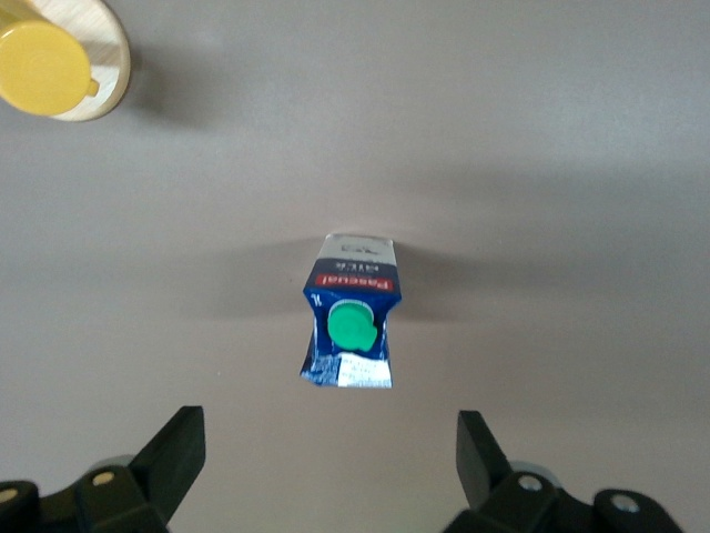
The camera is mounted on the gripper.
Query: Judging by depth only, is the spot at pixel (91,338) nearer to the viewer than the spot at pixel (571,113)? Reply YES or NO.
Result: NO.
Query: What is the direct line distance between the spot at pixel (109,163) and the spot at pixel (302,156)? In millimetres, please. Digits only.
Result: 214
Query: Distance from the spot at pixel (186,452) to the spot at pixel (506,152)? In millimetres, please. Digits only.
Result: 425
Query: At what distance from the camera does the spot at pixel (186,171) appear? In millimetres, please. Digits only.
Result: 469
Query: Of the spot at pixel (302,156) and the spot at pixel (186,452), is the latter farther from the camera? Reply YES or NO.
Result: NO.
